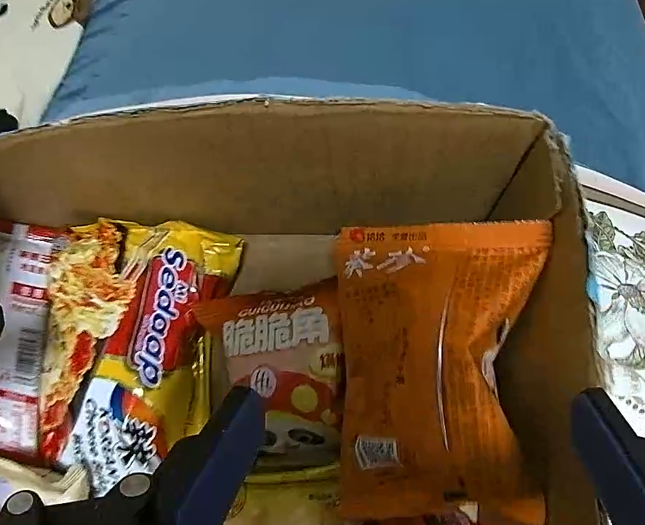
[request] Locate an orange packet and estimate the distance from the camera (cm).
[reply] (442, 360), 13.4cm
[request] Give a pixel on the cardboard box, and its distance along the optical axis in cm.
[reply] (217, 156), 15.9cm
